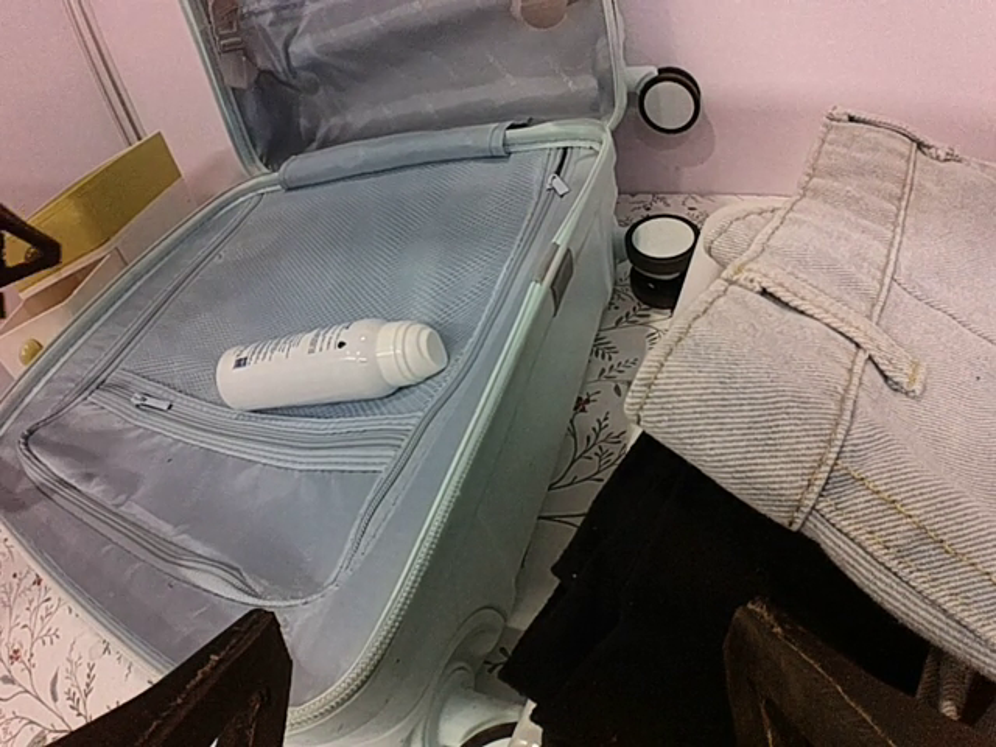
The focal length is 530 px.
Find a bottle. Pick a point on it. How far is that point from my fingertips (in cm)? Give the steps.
Where the fingertips would meet: pixel (508, 642), depth ≈ 9.3 cm
Bottle: pixel (326, 360), depth ≈ 27.1 cm
Forward = object depth - fingertip depth = 27.1 - 9.3 = 17.8 cm
Right of the fingertips ≈ -9.4 cm
Down from the fingertips ≈ -5.8 cm
Straight-line distance = √(forward² + right² + down²) = √(17.8² + (-9.4)² + (-5.8)²) = 20.9 cm
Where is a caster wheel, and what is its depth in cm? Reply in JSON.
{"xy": [669, 101], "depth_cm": 40.8}
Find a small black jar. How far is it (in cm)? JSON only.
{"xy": [660, 254], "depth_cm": 34.5}
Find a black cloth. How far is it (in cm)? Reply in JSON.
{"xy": [701, 623], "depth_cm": 9.2}
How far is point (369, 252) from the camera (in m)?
0.379
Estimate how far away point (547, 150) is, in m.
0.384
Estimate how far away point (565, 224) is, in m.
0.247
